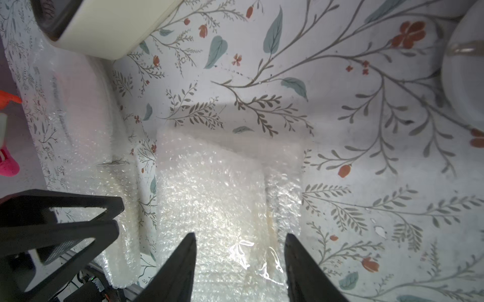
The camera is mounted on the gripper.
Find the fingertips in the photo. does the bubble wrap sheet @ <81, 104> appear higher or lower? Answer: higher
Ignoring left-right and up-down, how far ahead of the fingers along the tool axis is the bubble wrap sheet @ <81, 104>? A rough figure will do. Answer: about 19 cm
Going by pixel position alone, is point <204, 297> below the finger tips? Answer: yes
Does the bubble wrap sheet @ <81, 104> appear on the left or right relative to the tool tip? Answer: left
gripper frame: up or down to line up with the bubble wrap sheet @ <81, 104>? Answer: up
